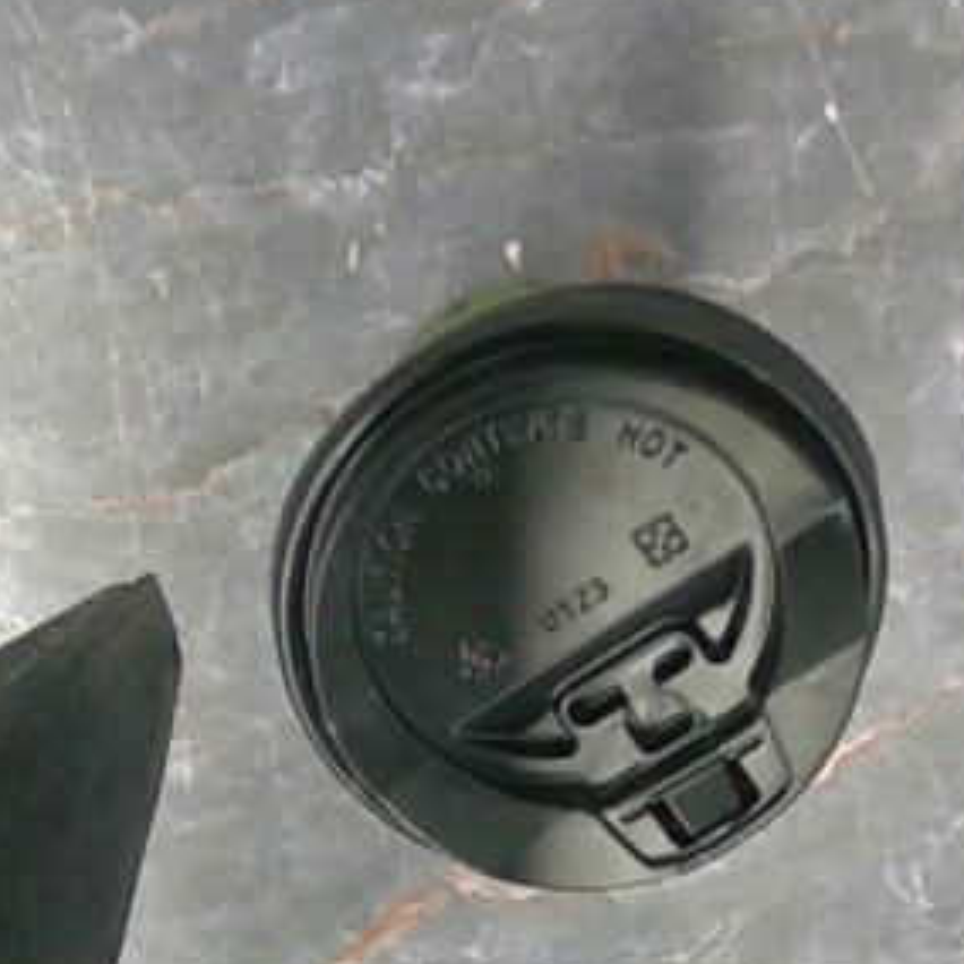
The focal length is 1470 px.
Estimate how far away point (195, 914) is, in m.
0.341
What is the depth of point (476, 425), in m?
0.196
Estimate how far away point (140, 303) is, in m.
0.302
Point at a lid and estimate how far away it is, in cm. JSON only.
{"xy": [582, 541], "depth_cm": 20.1}
